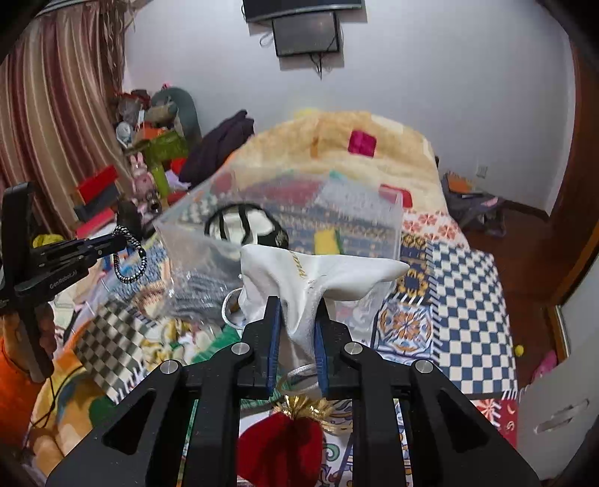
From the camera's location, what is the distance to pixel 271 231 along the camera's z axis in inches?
10.72

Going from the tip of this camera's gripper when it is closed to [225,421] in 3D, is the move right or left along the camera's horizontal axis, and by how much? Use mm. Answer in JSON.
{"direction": "left", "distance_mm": 18}

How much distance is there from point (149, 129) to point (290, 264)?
1.757 meters

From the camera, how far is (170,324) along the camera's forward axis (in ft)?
0.670

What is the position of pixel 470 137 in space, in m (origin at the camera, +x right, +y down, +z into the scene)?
(1.191, -0.747, 1.077)

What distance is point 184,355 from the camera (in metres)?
0.175

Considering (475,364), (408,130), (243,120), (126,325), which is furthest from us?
(243,120)

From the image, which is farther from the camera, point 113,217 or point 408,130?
point 113,217

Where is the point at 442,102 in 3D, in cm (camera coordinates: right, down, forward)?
(94.2, -91.7, 101.2)

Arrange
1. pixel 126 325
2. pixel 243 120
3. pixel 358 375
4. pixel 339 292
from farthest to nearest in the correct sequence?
pixel 243 120
pixel 126 325
pixel 339 292
pixel 358 375

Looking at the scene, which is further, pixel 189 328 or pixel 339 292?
pixel 189 328

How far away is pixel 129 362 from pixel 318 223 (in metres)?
0.307

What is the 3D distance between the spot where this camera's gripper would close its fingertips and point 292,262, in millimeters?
29

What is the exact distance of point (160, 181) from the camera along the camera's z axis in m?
0.990

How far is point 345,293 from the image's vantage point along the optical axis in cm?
10.5

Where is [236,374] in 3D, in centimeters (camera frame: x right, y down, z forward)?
(-1.8, 4.0, 6.4)

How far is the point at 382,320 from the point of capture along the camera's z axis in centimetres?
21.3

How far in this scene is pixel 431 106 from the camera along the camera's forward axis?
1059 millimetres

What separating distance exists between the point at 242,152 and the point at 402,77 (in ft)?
3.662

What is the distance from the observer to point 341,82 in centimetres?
115.4

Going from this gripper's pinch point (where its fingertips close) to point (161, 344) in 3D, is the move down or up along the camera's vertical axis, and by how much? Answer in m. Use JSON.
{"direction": "down", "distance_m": 0.056}

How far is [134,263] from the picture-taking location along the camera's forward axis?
0.552 m

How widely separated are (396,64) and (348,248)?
1.401 metres

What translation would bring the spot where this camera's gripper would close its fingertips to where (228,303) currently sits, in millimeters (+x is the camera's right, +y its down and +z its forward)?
(-63, 17, 85)

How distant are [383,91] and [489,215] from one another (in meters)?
0.983

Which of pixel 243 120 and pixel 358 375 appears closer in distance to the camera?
pixel 358 375

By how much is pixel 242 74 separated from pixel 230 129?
2.618 ft
